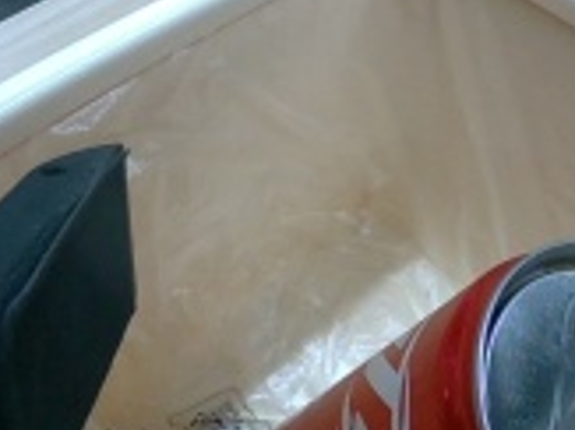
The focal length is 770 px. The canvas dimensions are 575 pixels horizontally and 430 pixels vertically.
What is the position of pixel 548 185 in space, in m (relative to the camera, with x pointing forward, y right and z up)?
(0.220, 0.077, 0.009)

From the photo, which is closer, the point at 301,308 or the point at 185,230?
the point at 185,230

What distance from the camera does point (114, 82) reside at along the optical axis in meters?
0.162

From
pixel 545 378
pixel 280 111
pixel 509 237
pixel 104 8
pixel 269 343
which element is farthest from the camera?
pixel 104 8

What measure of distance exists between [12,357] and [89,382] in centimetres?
2.0

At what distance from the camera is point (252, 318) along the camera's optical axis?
0.885ft

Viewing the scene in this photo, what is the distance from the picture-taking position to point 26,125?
0.151 m

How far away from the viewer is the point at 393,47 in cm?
21.7

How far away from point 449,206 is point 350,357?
0.063m

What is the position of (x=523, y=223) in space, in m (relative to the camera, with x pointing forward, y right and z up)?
(0.239, 0.075, -0.003)

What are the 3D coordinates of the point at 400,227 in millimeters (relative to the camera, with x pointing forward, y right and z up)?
(284, 42, -4)

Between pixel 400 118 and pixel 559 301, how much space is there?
5.87 inches

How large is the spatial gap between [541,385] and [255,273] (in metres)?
0.160

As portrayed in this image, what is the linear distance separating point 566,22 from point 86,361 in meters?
0.140

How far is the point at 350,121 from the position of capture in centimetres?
23.5

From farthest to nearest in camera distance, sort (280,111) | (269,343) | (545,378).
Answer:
(269,343)
(280,111)
(545,378)

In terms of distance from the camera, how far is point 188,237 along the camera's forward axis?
0.741 ft

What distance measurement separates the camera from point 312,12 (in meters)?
0.190

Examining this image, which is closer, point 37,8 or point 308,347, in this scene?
point 308,347

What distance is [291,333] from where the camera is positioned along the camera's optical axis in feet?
0.902

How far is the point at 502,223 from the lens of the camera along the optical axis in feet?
0.809

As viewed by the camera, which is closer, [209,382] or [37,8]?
[209,382]

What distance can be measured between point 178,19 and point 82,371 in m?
0.098
